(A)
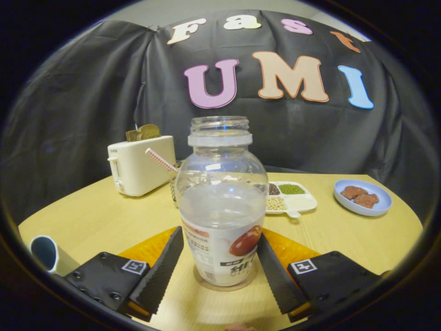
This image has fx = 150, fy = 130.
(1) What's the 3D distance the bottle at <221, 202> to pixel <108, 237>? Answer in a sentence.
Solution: It comes to 0.271 m.
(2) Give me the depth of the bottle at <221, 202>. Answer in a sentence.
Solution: It's 0.081 m away.
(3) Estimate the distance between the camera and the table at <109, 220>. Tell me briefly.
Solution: Looks like 0.242 m.
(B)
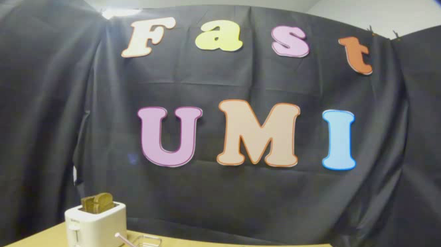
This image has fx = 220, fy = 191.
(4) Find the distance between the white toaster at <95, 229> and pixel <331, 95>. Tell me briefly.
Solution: About 1.070 m, straight-line.
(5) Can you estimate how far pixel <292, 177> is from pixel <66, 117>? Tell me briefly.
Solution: 1.101 m
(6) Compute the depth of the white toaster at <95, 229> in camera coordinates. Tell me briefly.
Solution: Around 0.444 m.
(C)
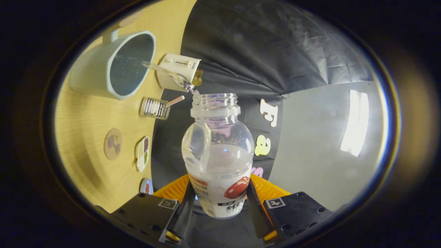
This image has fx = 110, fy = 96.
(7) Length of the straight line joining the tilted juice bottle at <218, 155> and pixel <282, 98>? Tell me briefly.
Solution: approx 1.707 m
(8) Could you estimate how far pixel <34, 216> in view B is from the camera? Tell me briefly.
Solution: About 0.612 m from the camera.
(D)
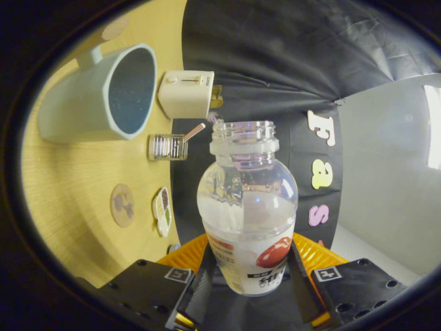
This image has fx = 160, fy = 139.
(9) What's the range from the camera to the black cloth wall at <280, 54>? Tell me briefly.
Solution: 0.615 m or so.
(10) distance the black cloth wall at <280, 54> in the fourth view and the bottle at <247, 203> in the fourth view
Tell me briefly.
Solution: approx 0.956 m
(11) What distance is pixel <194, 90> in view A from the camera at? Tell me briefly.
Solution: 0.692 m.
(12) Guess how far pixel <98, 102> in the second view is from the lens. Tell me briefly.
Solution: 1.030 m from the camera.
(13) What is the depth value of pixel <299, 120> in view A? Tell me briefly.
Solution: Approximately 0.551 m.
